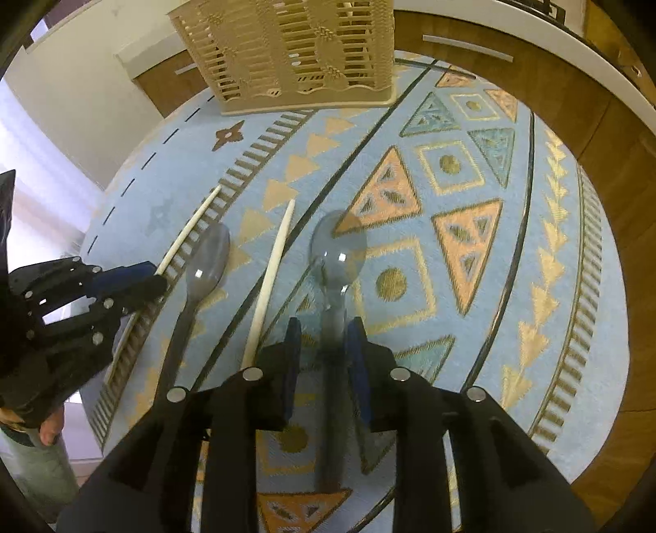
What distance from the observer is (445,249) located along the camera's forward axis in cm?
13.6

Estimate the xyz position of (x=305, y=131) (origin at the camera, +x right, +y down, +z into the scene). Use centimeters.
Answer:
(-1.8, -11.3, 19.0)

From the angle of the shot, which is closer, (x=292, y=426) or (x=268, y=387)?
(x=268, y=387)

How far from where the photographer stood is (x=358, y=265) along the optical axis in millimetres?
142

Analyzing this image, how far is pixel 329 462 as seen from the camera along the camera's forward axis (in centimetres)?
10.6

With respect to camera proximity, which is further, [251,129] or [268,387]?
[251,129]

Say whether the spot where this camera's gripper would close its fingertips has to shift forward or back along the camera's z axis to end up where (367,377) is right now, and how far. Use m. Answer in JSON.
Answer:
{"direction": "back", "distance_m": 0.050}

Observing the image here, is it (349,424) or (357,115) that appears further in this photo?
(357,115)

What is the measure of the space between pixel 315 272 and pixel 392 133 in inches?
5.01

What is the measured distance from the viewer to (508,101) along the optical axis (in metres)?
0.178

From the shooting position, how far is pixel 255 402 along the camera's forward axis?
6.7cm

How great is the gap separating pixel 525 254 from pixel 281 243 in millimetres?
159

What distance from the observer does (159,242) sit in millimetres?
176

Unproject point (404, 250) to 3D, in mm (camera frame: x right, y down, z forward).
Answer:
(45, -9, 140)

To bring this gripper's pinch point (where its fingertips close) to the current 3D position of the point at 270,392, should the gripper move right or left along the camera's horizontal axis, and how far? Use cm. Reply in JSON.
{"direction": "left", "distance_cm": 1.9}

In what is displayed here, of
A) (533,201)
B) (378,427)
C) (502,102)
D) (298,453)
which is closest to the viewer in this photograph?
(378,427)

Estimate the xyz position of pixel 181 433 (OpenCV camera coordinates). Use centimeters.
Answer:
(-4.0, 4.6, 4.9)

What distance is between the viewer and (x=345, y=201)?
0.158m

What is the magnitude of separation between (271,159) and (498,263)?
0.179m

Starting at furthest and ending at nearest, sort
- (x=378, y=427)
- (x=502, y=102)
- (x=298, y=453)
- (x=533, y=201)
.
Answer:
(x=502, y=102) → (x=533, y=201) → (x=298, y=453) → (x=378, y=427)

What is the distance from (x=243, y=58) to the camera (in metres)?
0.154

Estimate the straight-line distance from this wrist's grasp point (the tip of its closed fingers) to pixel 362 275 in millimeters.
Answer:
38

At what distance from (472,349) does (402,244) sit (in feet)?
0.239

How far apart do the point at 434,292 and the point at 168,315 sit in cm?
17.4

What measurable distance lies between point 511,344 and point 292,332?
0.399 ft

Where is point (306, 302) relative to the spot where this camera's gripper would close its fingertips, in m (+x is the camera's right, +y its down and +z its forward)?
(-0.012, -0.017, 0.010)

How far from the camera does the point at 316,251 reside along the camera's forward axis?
0.490 ft
